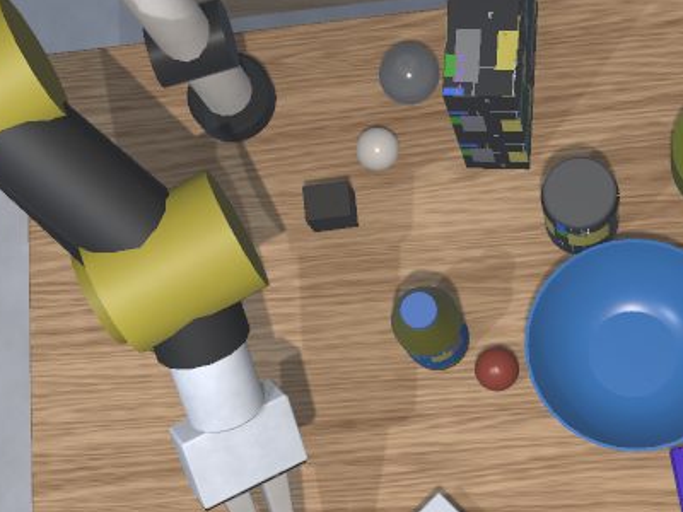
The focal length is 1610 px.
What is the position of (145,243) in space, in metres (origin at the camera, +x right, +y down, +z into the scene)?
(-0.136, -0.009, 1.118)

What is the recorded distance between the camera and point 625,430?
140.5cm

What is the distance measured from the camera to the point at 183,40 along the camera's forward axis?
132.4 centimetres

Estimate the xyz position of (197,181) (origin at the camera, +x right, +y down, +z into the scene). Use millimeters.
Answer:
(-102, -53, 1135)

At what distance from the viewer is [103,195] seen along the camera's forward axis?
43.60 inches

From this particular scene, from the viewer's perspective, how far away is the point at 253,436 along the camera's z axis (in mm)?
1222

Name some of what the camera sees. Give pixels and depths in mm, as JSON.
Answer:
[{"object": "bowl", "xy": [634, 345], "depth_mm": 1441}, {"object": "box", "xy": [490, 38], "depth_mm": 1292}, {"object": "block", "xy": [330, 205], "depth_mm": 1470}, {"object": "ball", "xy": [497, 369], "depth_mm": 1420}]

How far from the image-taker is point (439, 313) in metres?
1.35

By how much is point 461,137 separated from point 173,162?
306 millimetres

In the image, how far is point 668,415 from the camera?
1.41 m

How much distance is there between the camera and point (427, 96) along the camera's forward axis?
4.908ft

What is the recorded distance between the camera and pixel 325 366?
1487 mm
